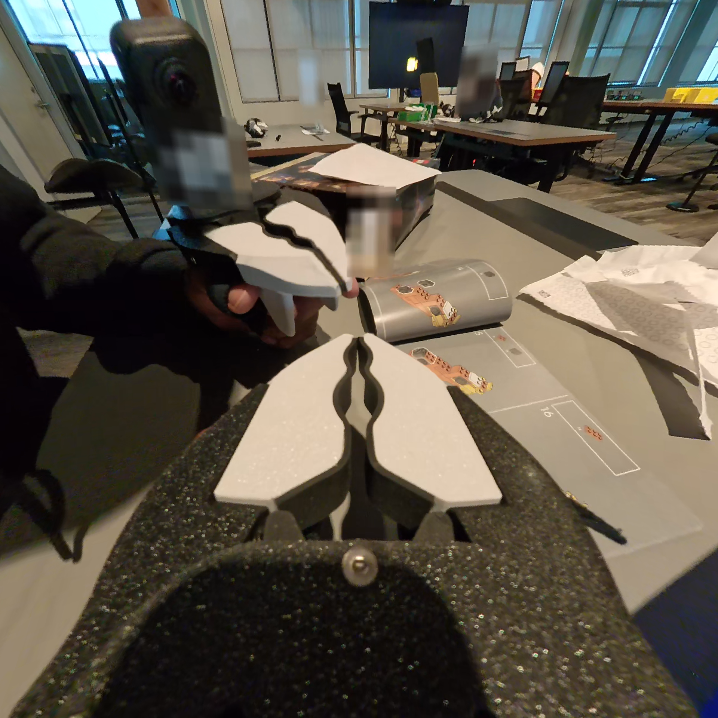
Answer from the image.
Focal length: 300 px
Prompt: In this image, is the grey instruction booklet at [516, 392] over 0.44 meters away from the camera? Reply YES or NO.
Response: NO

Prompt: Relative to the camera, is the spot at [232, 266] farther off than the roll at [435, 301]? Reply YES or NO.
Response: NO

Prompt: How far is the spot at [24, 561] to the roll at [435, 301]?
Response: About 0.304 meters

Prompt: From the camera, how far is the spot at [7, 37]?
Response: About 2.484 meters

Prompt: Compute the norm of the vector from the grey instruction booklet at [516, 392] to the spot at [618, 472].
Response: About 0.073 meters

Prompt: Is the spot at [701, 209] set back farther from the camera than the spot at [290, 310]? Reply YES or NO.
Response: YES

Prompt: depth from camera for the spot at [24, 561]
Response: About 0.155 meters

